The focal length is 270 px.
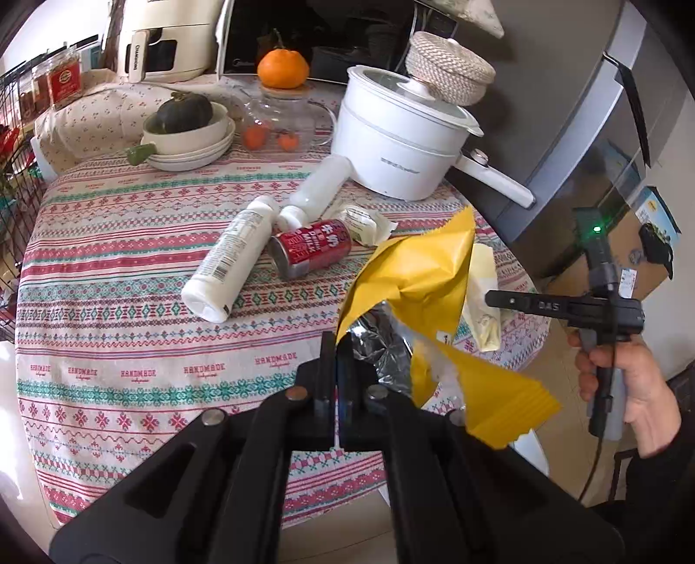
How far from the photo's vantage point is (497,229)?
1.869 feet

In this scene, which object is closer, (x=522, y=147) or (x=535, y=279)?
(x=522, y=147)

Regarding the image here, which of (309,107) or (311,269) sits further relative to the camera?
(309,107)

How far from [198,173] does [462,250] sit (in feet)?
1.35

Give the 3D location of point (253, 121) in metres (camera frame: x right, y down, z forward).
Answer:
(-0.141, -0.259, 0.387)

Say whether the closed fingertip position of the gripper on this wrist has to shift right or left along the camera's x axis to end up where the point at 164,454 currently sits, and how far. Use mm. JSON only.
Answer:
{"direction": "left", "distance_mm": 46}

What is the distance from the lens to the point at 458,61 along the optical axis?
289 millimetres

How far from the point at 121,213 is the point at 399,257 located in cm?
38.5

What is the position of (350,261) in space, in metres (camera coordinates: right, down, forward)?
(0.018, -0.016, 0.347)

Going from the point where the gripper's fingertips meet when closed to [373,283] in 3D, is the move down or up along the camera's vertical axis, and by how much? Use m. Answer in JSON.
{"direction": "up", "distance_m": 0.030}

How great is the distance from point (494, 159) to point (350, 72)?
430 millimetres

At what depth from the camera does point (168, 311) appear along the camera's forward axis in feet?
0.78

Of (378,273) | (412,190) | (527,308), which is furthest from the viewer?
(412,190)

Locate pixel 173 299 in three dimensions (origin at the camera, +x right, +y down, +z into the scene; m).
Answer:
(-0.176, 0.027, 0.248)

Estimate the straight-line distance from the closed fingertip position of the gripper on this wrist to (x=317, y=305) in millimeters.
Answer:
167

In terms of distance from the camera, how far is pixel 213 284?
0.729 ft

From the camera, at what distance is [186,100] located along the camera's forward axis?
12.28 inches

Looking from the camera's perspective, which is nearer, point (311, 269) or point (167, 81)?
point (311, 269)

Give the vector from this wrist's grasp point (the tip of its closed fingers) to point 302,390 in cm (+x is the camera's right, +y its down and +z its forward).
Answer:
(-1.1, 0.4, -4.8)

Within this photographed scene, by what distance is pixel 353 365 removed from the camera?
9.8cm

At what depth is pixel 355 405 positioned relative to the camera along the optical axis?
78 mm

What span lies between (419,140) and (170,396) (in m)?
0.43

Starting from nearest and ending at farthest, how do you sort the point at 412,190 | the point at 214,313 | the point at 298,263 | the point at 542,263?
1. the point at 214,313
2. the point at 298,263
3. the point at 412,190
4. the point at 542,263

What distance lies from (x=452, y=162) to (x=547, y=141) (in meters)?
0.27

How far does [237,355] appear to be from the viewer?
237 millimetres

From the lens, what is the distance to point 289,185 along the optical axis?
0.40m

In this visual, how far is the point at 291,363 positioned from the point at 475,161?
0.46 m
